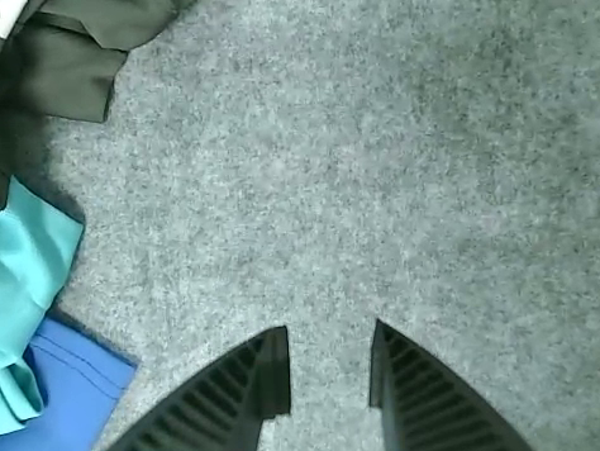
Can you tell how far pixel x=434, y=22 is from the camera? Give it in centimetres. 22.0 centimetres
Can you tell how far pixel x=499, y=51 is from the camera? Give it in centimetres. 22.0 centimetres
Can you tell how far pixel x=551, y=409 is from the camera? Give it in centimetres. 23.8 centimetres
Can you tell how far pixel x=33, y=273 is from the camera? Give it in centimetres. 22.7 centimetres
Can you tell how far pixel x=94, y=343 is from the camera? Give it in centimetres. 24.6 centimetres
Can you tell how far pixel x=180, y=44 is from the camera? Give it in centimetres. 22.8 centimetres
